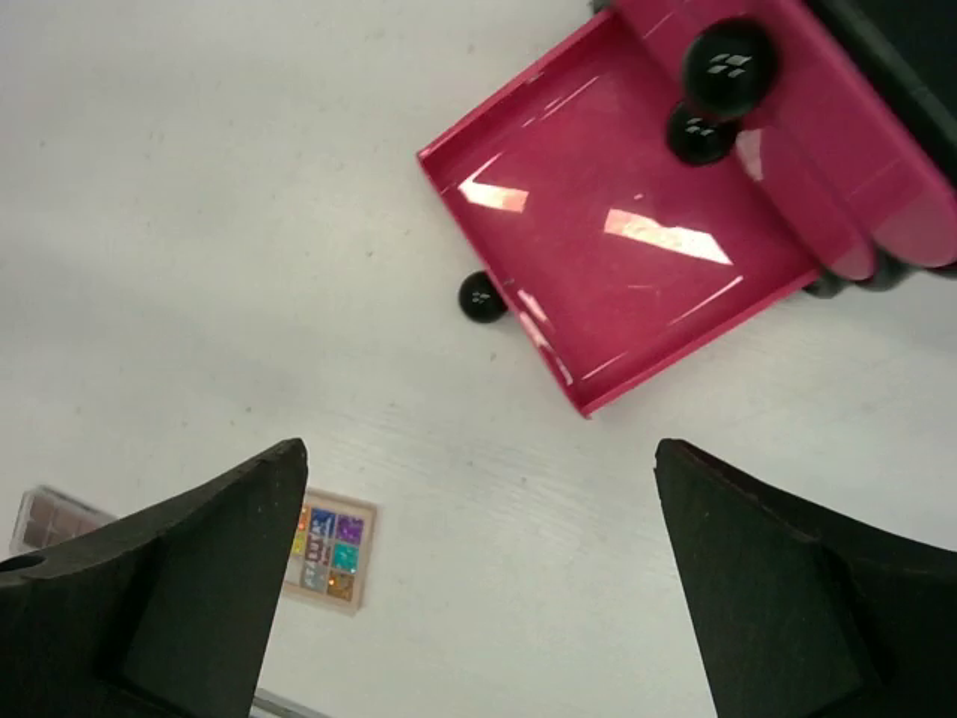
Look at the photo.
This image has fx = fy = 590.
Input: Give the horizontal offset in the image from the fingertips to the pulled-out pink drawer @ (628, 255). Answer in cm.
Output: The horizontal offset in the image from the tool tip to the pulled-out pink drawer @ (628, 255) is 8cm to the right.
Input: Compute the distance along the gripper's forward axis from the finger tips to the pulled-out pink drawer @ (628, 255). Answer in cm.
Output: The gripper's remaining advance to be level with the pulled-out pink drawer @ (628, 255) is 19cm.
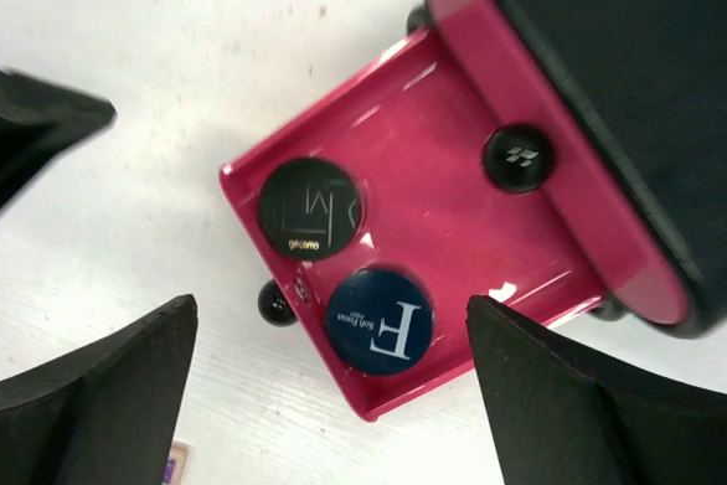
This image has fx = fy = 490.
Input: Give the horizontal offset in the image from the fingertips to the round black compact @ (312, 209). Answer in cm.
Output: The horizontal offset in the image from the tool tip to the round black compact @ (312, 209) is 1cm to the left.
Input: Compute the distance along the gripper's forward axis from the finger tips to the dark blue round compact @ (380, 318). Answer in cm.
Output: The gripper's remaining advance to be level with the dark blue round compact @ (380, 318) is 7cm.
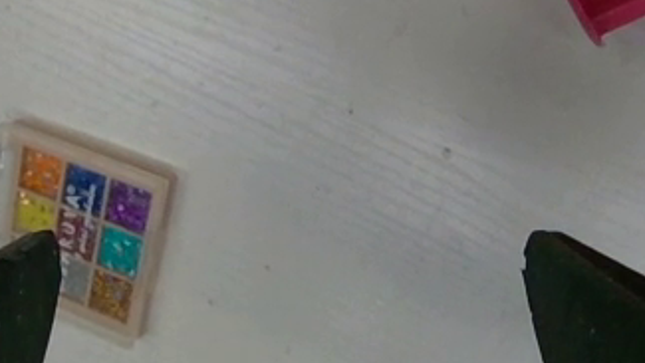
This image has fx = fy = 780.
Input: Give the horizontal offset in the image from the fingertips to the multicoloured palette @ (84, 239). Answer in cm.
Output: The horizontal offset in the image from the tool tip to the multicoloured palette @ (84, 239) is 8cm to the left.
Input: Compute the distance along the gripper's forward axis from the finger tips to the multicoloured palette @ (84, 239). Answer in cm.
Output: The gripper's remaining advance to be level with the multicoloured palette @ (84, 239) is 9cm.
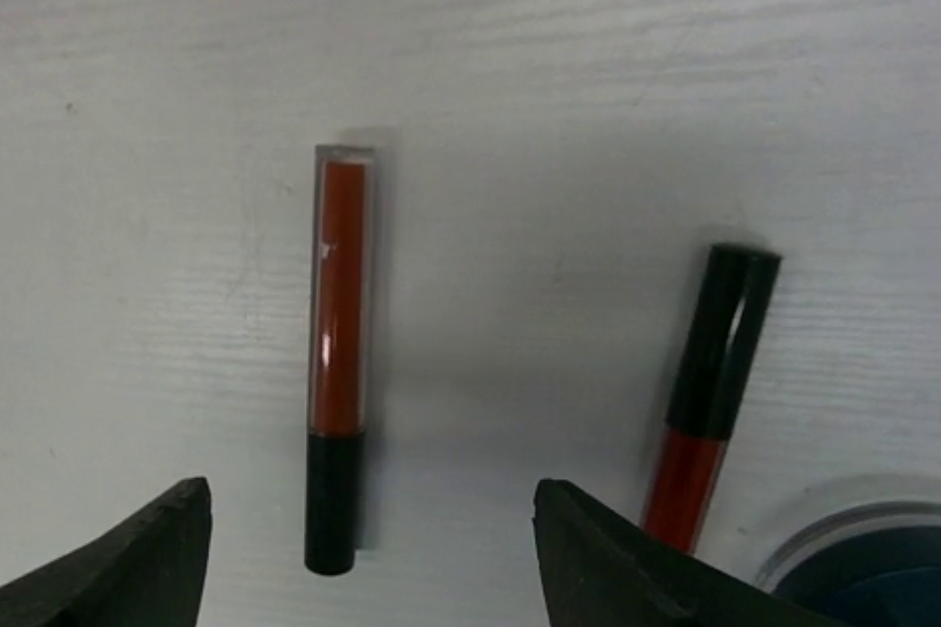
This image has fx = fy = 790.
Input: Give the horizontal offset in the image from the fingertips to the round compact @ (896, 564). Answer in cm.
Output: The horizontal offset in the image from the tool tip to the round compact @ (896, 564) is 10cm to the right.
